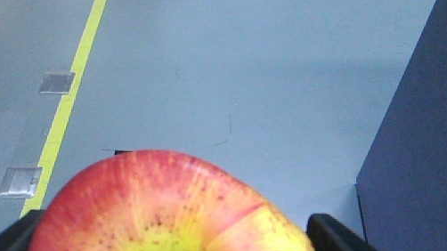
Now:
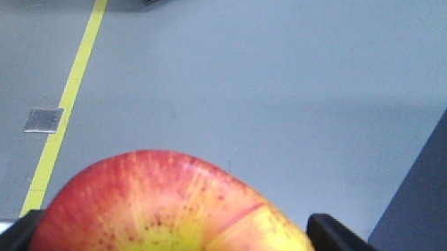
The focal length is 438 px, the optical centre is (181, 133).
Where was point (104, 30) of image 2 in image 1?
[111, 3]
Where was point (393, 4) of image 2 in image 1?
out of view
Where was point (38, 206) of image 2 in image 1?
[54, 157]
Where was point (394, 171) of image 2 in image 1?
[382, 122]
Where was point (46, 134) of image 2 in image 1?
[60, 95]
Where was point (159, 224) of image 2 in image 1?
moved
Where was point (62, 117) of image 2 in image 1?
[74, 80]
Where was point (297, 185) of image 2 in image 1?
[293, 135]
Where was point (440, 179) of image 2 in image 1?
[416, 99]
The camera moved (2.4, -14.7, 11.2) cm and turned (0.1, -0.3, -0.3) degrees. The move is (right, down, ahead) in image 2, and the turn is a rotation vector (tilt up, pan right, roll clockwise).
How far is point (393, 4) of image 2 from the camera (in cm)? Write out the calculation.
Match in image 1: out of view, so can't triangulate
Depth ~ 183.5 cm
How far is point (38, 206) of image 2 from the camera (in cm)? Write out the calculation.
Match in image 1: (54, 157)
Lens distortion: small
Without the rotation = (54, 157) rotated by (-0.1, 0.3, 0.3) degrees = (56, 157)
Parallax in y = 157 - 206 = -49 px
Pixels from centre = 157 - 133 = 24 px
Depth = (focal length * move down - pixels from centre * move ahead) / parallax = (438 * (-14.7) - 24 * 11.2) / (-49) = (-6438.6 - 268.8) / (-49) = -6707.4 / (-49) = 136.9 cm
